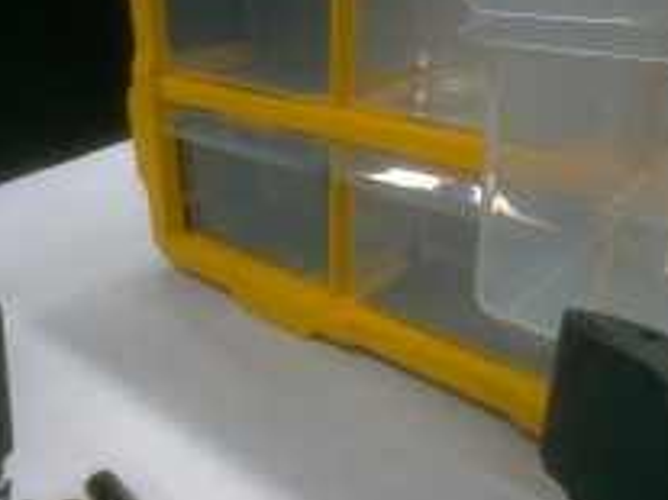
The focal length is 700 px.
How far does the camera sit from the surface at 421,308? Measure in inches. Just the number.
12.9
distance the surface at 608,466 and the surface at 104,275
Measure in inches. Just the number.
14.7
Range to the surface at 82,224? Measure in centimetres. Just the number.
48.7
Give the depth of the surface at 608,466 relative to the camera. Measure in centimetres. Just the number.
9.3
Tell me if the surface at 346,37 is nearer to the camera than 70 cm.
yes
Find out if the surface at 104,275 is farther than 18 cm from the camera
yes
